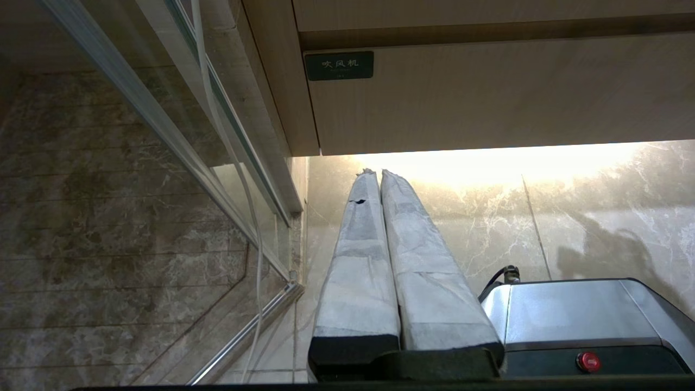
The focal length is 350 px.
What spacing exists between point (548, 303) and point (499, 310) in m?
0.080

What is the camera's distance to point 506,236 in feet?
2.798

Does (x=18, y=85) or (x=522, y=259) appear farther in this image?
(x=18, y=85)

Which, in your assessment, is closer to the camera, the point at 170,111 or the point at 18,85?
the point at 170,111

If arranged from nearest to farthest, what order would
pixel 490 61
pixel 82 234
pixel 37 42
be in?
pixel 490 61
pixel 82 234
pixel 37 42

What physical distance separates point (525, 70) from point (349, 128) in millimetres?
300

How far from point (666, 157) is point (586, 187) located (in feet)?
0.869

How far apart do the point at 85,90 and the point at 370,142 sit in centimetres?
88.5

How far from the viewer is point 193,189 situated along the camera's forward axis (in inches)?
33.66

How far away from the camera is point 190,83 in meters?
0.329

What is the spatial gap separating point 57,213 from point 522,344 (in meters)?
1.030

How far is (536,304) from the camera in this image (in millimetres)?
547

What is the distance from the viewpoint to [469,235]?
85.4 cm

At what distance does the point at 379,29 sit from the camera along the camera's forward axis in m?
0.454

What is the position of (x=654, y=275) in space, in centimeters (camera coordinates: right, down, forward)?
(72.0, 17.4, 79.6)

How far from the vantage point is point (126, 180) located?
874mm

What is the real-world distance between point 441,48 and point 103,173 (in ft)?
2.830

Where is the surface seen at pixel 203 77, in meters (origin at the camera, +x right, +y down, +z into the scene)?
(-0.136, -0.117, 0.330)

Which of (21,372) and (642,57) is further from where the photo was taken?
(21,372)

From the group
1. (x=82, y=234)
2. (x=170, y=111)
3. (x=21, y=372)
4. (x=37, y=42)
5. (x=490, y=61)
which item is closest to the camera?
(x=170, y=111)

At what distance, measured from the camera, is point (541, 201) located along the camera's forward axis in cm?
89.3

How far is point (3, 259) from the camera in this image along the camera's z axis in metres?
0.793

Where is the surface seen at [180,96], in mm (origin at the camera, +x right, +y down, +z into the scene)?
(-150, -94, 314)
